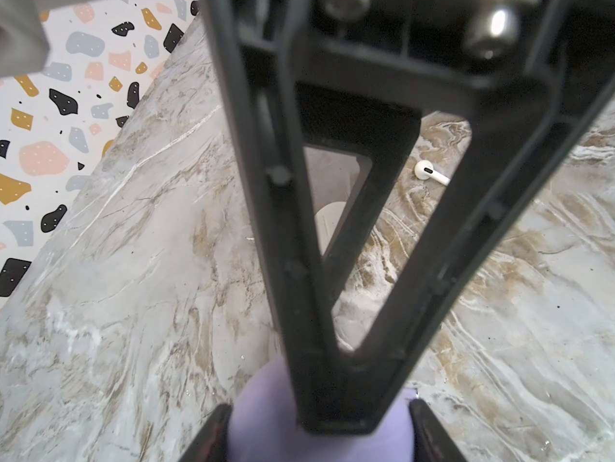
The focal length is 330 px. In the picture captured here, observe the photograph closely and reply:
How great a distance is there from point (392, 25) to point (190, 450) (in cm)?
8.9

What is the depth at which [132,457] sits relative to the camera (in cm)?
28.4

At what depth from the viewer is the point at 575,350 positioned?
0.19 meters

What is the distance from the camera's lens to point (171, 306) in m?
0.35

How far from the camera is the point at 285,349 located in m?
0.06

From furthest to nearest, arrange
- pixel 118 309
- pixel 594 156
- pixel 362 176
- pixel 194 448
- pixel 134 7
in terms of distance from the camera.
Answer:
pixel 134 7
pixel 118 309
pixel 594 156
pixel 362 176
pixel 194 448

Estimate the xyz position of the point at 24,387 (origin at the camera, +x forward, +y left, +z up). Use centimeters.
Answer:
(38.8, 32.9, -17.1)

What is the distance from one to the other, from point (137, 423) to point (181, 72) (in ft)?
1.75

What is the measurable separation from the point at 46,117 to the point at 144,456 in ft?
1.68

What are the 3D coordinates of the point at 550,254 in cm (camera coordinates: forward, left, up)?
(21.7, -16.7, -1.5)

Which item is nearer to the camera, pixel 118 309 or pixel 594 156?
pixel 594 156

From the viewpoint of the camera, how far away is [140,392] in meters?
0.31

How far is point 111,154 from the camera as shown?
574mm

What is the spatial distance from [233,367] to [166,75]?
553 millimetres

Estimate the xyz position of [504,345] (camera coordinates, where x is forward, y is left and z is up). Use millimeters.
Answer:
(205, -127, -69)

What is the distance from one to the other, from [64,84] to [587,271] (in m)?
0.72

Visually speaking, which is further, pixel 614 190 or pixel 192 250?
pixel 192 250

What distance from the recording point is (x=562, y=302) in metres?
0.20

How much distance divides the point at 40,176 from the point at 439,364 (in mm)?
627

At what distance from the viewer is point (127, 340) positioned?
1.152 ft

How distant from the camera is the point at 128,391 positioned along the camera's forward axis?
0.32 metres

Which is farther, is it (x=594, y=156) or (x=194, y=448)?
(x=594, y=156)

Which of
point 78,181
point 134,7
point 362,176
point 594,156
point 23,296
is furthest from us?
point 134,7
